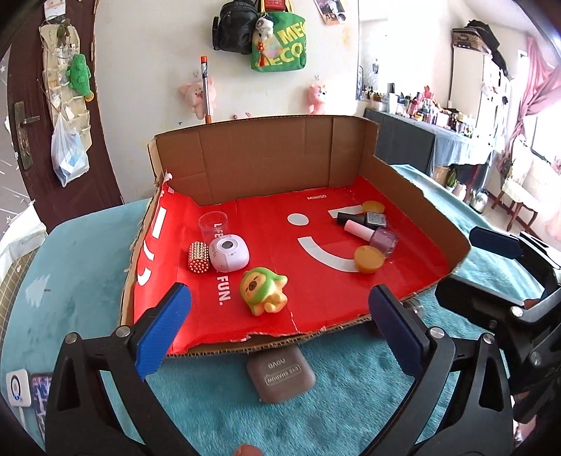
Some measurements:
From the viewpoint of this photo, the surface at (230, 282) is 0.234 meters away.
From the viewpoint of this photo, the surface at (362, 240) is 0.287 meters away.
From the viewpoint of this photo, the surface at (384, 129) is 1.264 meters away.
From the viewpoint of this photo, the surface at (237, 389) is 0.143 meters away.
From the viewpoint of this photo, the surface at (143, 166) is 1.193 meters away.
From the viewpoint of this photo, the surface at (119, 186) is 1.200 meters away.
